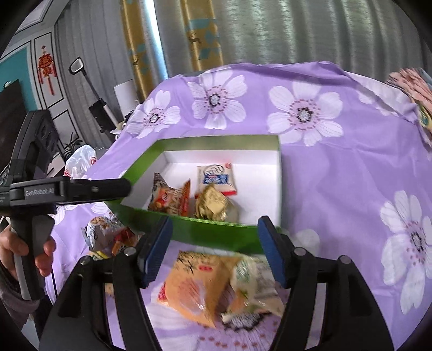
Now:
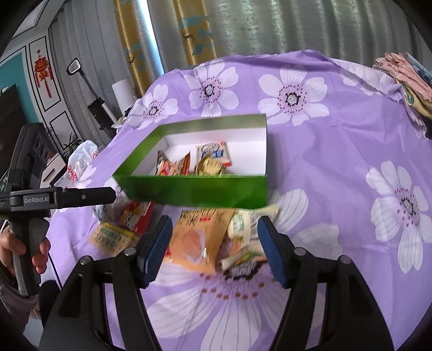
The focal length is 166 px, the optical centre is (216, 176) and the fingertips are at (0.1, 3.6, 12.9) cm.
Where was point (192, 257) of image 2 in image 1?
[190, 308]
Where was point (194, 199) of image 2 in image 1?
[193, 236]
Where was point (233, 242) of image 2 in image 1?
[236, 295]
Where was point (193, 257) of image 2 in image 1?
[191, 308]
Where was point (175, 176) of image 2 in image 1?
[171, 215]
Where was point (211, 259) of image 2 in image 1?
[210, 312]
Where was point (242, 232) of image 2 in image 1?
[247, 284]
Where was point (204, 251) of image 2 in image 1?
[203, 305]
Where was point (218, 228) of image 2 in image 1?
[219, 278]
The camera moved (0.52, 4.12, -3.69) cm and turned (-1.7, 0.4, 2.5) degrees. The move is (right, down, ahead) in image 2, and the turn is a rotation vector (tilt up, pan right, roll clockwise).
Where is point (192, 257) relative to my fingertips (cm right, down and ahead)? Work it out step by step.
Match in image 1: (190, 308)
Lens distortion: too large to triangulate
Depth by eye: about 16.9 cm
Right of the camera: about -2.7 cm
Down from the camera: about 9.0 cm
Offset = (right, down, depth) - fingertips = (-2.7, 9.0, 16.9) - (0.1, 3.6, 12.9) = (-2.8, 5.4, 4.0) cm
Between the fingers? no
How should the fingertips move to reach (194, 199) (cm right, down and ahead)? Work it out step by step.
Match in image 1: (193, 236)
Lens distortion: too large to triangulate
Depth by eye: about 24.3 cm
Right of the camera = (x - centre x) * depth / focal length = (194 - 216) * 24.3 / 166 = -3.2 cm
Down from the camera = (y - centre y) * depth / focal length = (199 - 176) * 24.3 / 166 = 3.4 cm
Offset = (right, down, depth) - fingertips = (-3.2, 3.4, 24.3) - (0.1, 3.6, 12.9) = (-3.3, -0.2, 11.4) cm
Between the fingers? no
